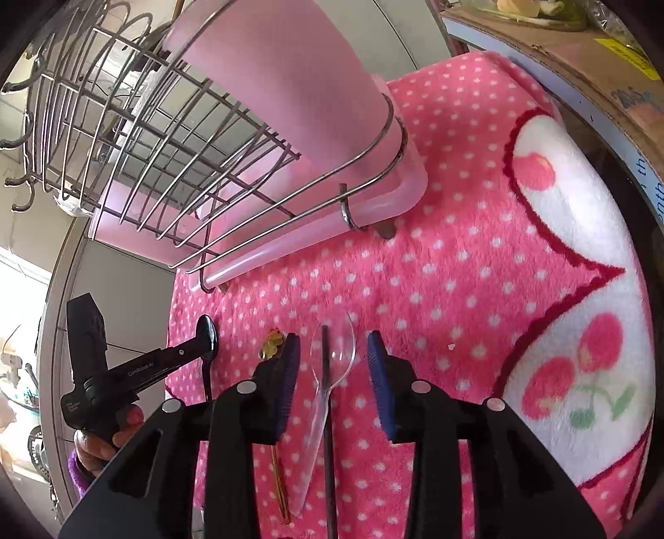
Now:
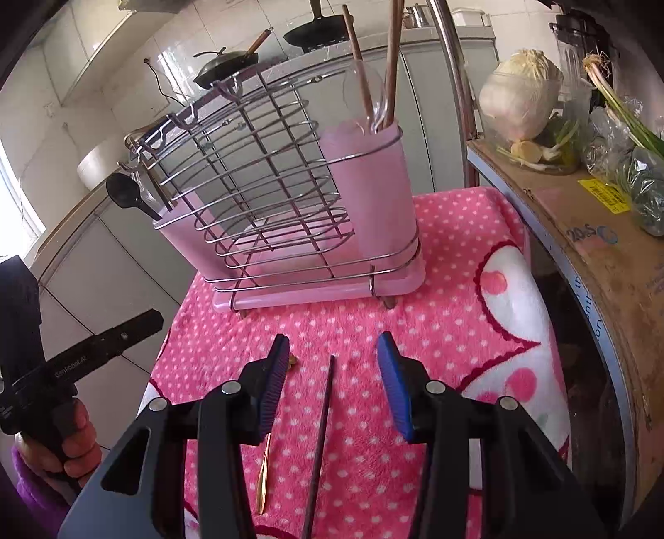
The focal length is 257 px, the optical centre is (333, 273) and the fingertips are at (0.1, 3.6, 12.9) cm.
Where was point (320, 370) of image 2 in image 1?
[312, 348]
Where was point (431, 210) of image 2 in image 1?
[416, 90]
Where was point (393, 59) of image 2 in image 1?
out of view
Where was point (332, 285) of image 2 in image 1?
[296, 227]
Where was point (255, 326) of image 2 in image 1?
[237, 300]
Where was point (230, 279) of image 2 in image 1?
[189, 257]
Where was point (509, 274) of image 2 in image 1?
[554, 156]
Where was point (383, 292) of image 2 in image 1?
[367, 219]
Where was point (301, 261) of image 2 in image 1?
[243, 209]
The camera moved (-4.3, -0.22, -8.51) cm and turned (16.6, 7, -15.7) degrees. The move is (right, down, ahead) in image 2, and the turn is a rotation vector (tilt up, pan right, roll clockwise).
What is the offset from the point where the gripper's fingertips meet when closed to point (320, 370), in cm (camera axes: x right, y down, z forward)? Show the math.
Match in image 1: (312, 348)
Lens distortion: small
Corrected for the turn = (312, 348) rotated by (-16.6, -7, 15.7) degrees = (241, 426)
Parallax in x = 241 - 320 = -79 px
Pixels from centre = 241 - 333 = -92 px
Depth = (focal length · move right - pixels from centre · move ahead) / parallax = (257 · (-4.3) - (-92) · (-8.51)) / (-79) = (-1105.1 - 782.92) / (-79) = -1888.02 / (-79) = 23.9 cm
Right of the camera ≈ -1.3 cm
Down from the camera ≈ 9.5 cm
From the fingertips = (right, down, depth) - fingertips = (-1.3, 9.5, 23.9) - (0.1, 3.6, 12.9) = (-1.4, 5.9, 11.0) cm
Would closing now pinch that exact spot? no
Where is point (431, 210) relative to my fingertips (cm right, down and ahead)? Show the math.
Match in image 1: (416, 90)
Lens distortion: too large to triangulate
Depth by eye ≈ 32.0 cm
Right of the camera ≈ 13.1 cm
Down from the camera ≈ -8.5 cm
From the fingertips = (right, down, depth) - fingertips = (13.1, -8.5, 32.0) - (0.1, 3.6, 12.9) = (13.0, -12.1, 19.1) cm
Would closing now pinch that exact spot? no
